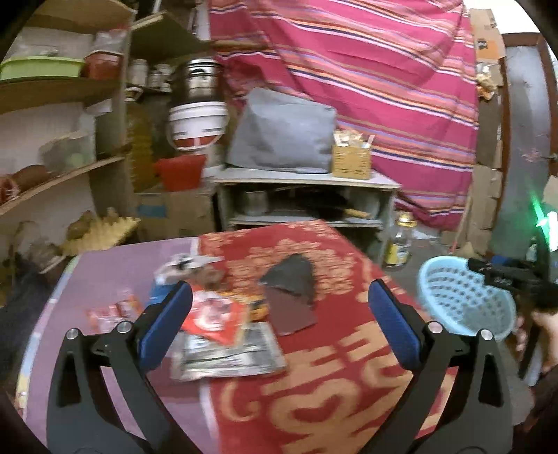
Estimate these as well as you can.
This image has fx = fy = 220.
camera range to the surface at (223, 297) (inches): 10.6
range offset the surface at (283, 144) behind the surface at (128, 282) (inches): 20.6
distance camera to the surface at (133, 171) (inches): 29.7
range to the surface at (190, 159) (inches): 29.9
distance camera to the surface at (199, 290) (inches): 9.8
the surface at (190, 159)–the surface at (128, 282) distance (inches): 22.1
the surface at (243, 121) depth value (inches): 35.6
